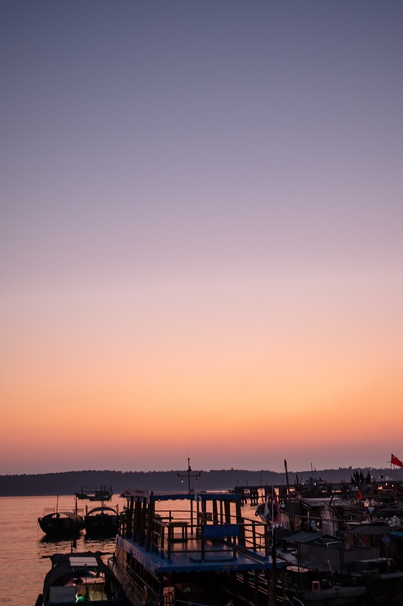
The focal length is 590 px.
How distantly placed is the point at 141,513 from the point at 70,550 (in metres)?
47.0

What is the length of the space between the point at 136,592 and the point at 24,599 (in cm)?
1634

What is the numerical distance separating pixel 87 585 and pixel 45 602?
2050 mm

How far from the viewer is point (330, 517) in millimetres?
49620

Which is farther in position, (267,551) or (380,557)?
(380,557)

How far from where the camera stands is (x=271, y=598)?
18.1m

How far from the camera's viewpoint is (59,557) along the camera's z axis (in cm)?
3575

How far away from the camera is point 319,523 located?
56168 mm

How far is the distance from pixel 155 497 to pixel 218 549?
14.4 feet

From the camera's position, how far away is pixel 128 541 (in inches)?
1235

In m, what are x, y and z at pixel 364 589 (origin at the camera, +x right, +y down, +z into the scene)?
(9.23, 16.26, 31.78)

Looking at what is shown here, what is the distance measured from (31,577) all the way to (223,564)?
3532 cm

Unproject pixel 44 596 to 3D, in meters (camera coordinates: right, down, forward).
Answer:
(-7.67, 14.38, 27.98)

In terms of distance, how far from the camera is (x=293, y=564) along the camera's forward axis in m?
36.1

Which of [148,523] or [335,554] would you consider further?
[335,554]

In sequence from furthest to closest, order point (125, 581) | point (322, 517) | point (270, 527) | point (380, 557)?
point (322, 517)
point (380, 557)
point (125, 581)
point (270, 527)

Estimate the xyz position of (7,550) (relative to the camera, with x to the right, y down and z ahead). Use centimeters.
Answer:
(-2407, 3102, 7196)

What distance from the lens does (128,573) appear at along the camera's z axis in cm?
3066

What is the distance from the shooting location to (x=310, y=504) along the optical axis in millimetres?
65215

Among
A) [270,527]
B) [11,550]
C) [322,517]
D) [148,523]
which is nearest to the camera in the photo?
[270,527]

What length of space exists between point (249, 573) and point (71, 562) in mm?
12164

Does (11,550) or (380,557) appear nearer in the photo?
(380,557)

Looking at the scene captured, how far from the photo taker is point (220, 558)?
855 inches
